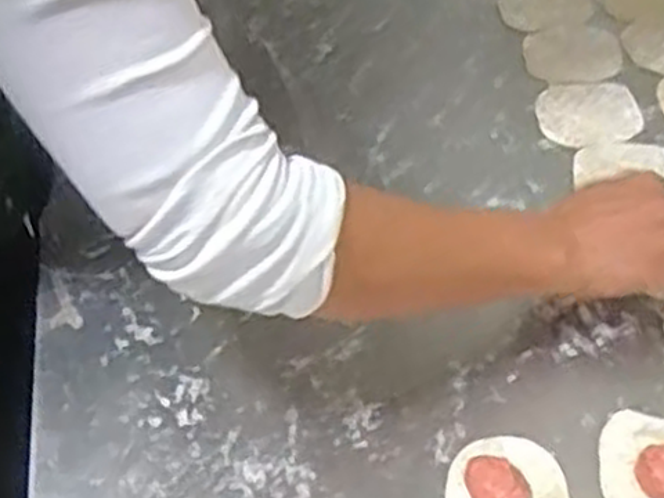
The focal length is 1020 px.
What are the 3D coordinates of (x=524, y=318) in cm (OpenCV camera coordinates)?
(13.1, 4.8, 69.8)

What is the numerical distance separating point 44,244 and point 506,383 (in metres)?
0.36

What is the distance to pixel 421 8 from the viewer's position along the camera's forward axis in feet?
3.11

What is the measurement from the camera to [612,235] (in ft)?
2.11

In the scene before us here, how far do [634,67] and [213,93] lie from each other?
1.693ft

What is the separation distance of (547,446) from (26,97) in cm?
37.2

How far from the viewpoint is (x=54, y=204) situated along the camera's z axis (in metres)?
0.77

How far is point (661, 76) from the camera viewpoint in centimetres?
87.7

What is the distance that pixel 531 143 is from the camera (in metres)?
0.82

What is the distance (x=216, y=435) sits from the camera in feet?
2.09

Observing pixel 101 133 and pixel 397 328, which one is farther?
pixel 397 328

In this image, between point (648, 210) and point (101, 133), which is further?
point (648, 210)

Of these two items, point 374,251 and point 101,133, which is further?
point 374,251

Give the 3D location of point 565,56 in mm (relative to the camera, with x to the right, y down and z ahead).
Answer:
(201, -166, 898)

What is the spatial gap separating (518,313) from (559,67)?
0.926 feet

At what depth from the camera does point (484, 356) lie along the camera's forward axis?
2.212ft

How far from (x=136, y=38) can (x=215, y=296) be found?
14.0cm

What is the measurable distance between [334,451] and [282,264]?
0.544 feet

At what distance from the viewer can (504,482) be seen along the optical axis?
0.59 metres

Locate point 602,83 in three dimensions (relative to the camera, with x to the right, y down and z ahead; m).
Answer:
(0.228, -0.139, 0.876)

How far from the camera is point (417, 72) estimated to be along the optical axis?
887 millimetres

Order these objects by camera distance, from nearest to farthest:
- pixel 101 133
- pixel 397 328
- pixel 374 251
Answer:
pixel 101 133 → pixel 374 251 → pixel 397 328

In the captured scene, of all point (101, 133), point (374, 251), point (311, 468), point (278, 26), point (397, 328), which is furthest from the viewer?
point (278, 26)
